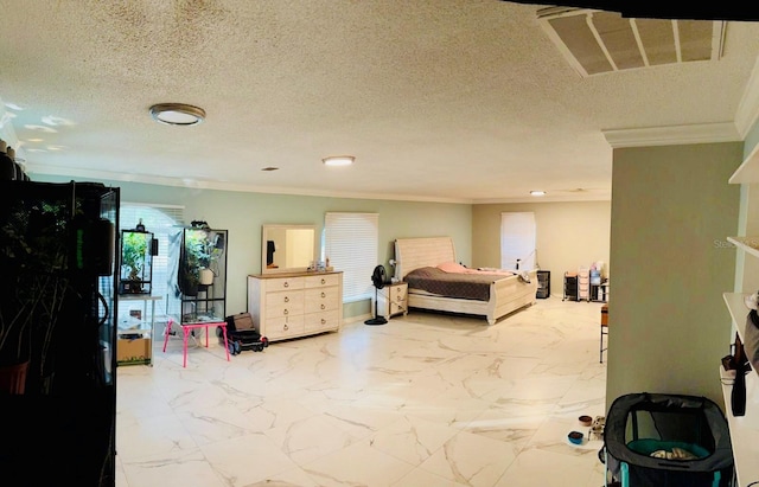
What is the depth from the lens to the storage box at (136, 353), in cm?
486.7
